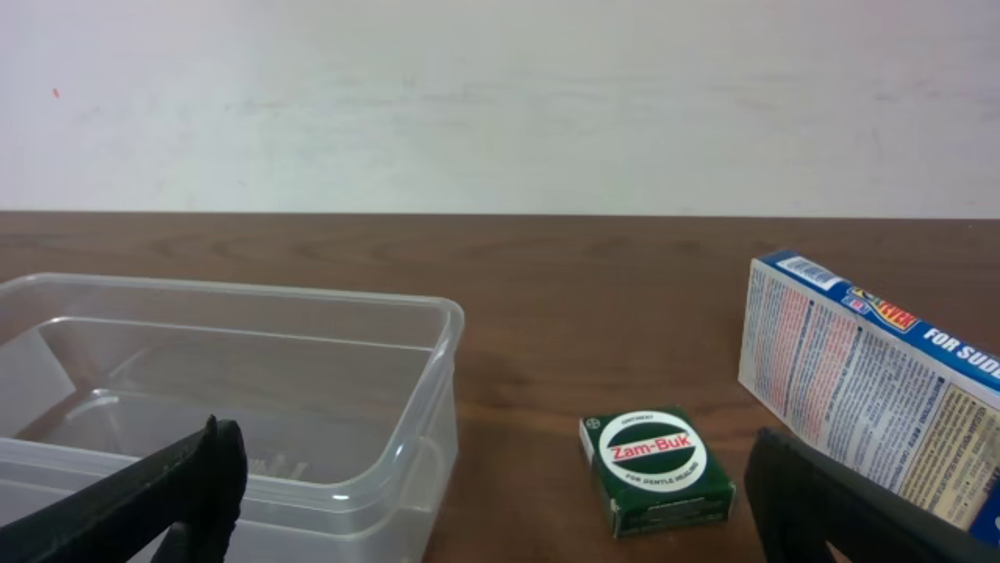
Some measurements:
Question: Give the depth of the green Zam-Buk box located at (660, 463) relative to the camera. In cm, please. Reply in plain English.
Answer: The z-distance from the camera to the green Zam-Buk box located at (660, 463) is 26.6 centimeters.

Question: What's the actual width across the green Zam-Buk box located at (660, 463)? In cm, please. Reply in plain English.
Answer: The real width of the green Zam-Buk box located at (660, 463) is roughly 6.3 centimeters.

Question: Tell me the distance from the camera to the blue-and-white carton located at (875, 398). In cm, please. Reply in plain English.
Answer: The blue-and-white carton located at (875, 398) is at a depth of 24.8 centimeters.

